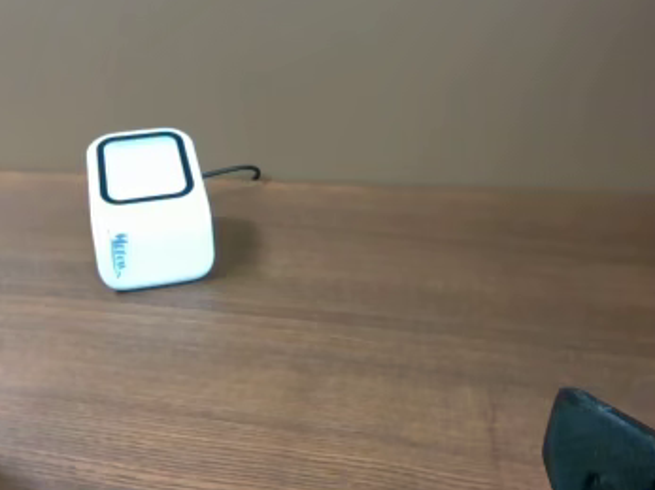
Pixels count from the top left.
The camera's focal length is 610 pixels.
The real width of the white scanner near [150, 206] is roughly 8.7 cm.
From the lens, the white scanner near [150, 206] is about 46.8 cm away.
